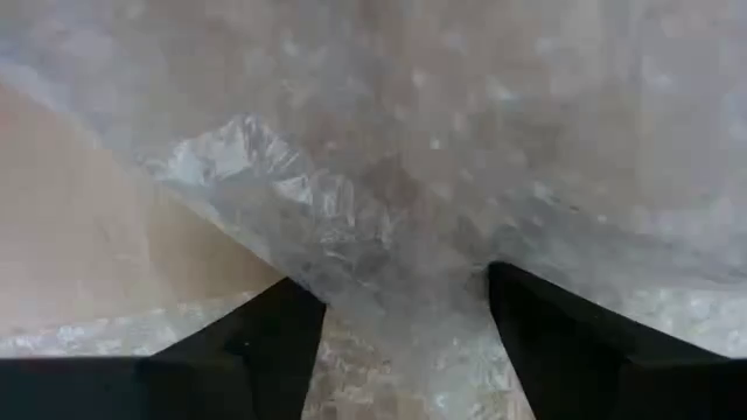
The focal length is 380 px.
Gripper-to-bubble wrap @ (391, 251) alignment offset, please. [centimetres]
Left: 0.6 cm / up: 1.5 cm.
